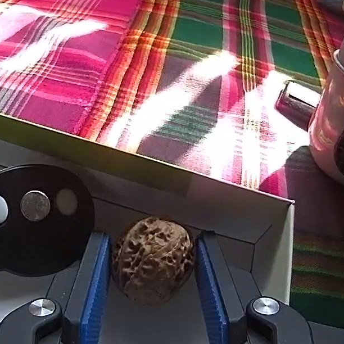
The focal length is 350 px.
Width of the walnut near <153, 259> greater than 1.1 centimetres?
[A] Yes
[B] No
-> [A]
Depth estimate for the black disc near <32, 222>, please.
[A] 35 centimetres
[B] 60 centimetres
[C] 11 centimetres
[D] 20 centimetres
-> [C]
